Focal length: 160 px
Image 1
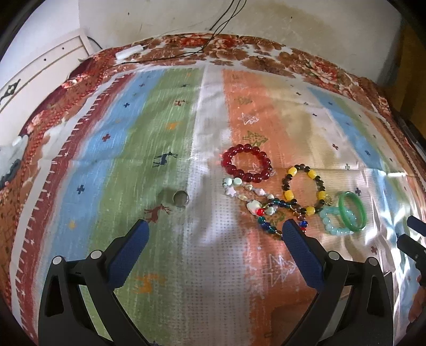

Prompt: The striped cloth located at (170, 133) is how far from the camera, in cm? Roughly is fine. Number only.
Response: 26

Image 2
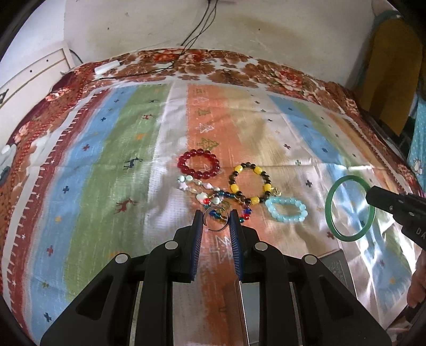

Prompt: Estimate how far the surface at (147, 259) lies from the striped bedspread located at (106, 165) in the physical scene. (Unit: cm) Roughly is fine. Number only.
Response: 26

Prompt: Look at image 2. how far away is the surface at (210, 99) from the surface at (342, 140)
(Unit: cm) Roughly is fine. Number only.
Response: 52

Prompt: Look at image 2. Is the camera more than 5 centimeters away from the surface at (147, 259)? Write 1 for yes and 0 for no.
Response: 1

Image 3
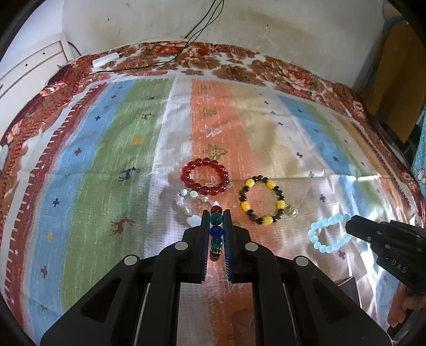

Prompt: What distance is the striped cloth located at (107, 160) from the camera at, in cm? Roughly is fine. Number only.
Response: 24

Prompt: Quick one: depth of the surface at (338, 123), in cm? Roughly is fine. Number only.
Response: 56

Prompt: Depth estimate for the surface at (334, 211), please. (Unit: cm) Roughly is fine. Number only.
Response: 25

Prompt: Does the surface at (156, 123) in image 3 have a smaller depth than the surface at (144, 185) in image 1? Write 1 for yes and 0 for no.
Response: 0

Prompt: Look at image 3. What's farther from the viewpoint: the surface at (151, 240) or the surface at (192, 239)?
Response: surface at (151, 240)

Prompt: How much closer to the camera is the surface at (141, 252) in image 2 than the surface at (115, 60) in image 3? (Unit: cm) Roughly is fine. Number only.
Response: 35

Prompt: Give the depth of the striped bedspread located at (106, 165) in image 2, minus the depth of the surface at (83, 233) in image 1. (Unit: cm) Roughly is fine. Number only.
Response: 10

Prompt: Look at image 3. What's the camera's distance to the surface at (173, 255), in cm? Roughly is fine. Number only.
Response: 7

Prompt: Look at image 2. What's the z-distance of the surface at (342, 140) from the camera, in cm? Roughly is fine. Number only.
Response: 49

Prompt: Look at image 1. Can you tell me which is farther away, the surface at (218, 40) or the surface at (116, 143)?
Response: surface at (218, 40)

